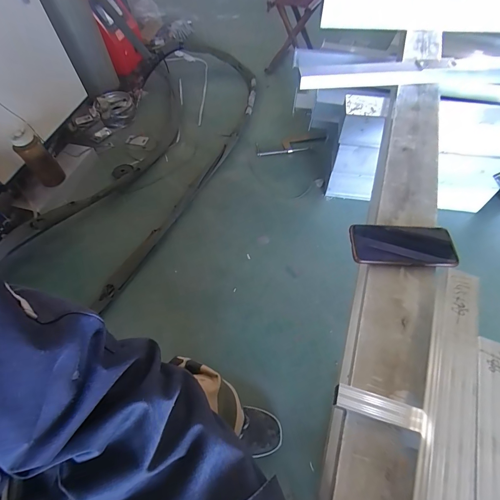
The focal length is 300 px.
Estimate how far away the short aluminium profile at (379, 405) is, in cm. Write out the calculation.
Edge pixels: (335, 393), (423, 422)
Actual span across the line of sight ≈ 11.1 cm
Apparent span = √((423 - 335)² + (422 - 393)²) = 93 px
Depth = focal length × actual span / apparent span = 300 × 11.1 / 93 = 35.8 cm
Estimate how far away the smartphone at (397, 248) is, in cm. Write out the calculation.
Edge pixels: (350, 243), (454, 247)
Actual span across the line of sight ≈ 17.0 cm
Apparent span = √((454 - 350)² + (247 - 243)²) = 104 px
Depth = focal length × actual span / apparent span = 300 × 17.0 / 104 = 49.0 cm
